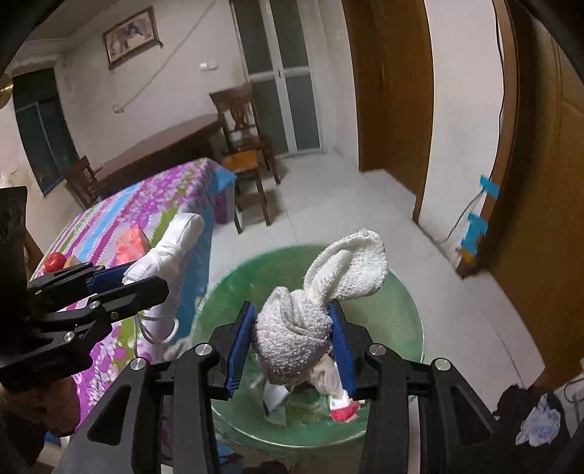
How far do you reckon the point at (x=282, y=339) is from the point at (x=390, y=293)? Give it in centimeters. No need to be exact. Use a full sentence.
Measured in 3D, the distance from the point at (x=282, y=339) to the point at (x=390, y=293) is 18 cm.
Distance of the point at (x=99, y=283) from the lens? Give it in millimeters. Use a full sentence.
The point at (x=99, y=283) is at a depth of 128 mm.
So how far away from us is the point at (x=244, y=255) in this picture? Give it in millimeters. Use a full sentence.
The point at (x=244, y=255) lies at roughly 1387 mm from the camera.
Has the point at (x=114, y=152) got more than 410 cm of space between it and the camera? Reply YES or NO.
NO
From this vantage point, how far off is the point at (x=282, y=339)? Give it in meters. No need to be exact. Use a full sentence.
The distance from the camera to the point at (x=282, y=339) is 0.10 m.
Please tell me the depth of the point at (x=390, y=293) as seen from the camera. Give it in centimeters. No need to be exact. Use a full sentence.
The camera is separated from the point at (x=390, y=293) by 24 cm.
